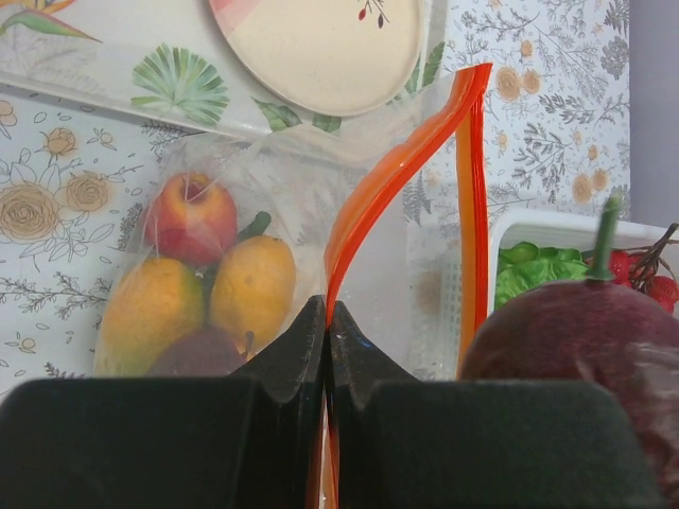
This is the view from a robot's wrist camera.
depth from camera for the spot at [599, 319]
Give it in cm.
8.9
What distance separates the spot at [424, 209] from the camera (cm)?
43.8
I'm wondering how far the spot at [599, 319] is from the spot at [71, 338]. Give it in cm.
33.2
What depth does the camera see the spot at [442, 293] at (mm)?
452
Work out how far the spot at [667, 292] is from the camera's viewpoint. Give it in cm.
45.5
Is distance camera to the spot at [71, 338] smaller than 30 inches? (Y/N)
Y.
